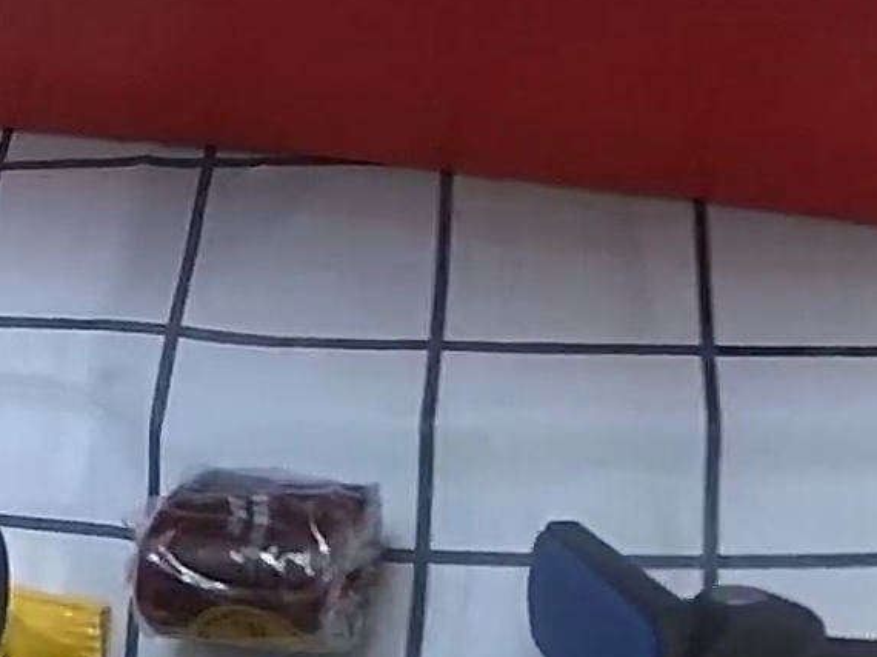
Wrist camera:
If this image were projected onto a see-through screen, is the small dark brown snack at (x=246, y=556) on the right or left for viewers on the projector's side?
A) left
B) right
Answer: A
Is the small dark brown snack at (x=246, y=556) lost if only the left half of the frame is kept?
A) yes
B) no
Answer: B
